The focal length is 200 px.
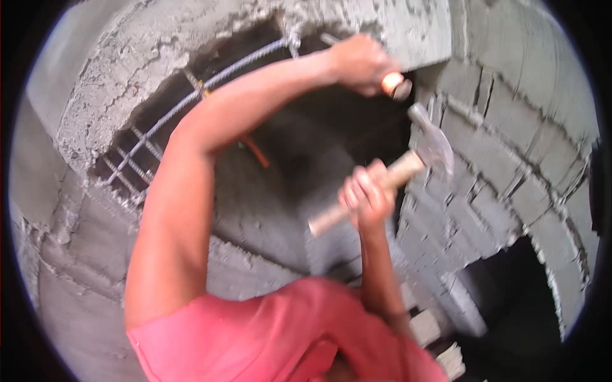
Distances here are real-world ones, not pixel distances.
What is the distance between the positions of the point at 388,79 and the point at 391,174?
0.145 m

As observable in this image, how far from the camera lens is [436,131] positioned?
216mm

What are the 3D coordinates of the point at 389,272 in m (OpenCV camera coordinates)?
(0.158, 0.165, 0.330)

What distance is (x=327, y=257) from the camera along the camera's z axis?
80.18 inches

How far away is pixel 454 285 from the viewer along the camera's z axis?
1.198 meters

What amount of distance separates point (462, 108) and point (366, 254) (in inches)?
23.68

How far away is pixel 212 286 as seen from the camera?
56.5cm

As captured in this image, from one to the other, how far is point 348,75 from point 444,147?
0.169m

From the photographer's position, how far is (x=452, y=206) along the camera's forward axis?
87.8 centimetres

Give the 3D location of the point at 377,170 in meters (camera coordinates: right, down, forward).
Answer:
(0.113, -0.028, 0.301)

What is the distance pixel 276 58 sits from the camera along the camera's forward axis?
0.974 feet

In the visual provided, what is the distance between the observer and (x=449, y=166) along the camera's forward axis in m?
0.211

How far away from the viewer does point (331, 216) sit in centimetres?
37.0

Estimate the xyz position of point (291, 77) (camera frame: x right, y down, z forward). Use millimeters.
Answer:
(-22, -150, 237)

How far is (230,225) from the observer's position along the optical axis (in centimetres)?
99.4
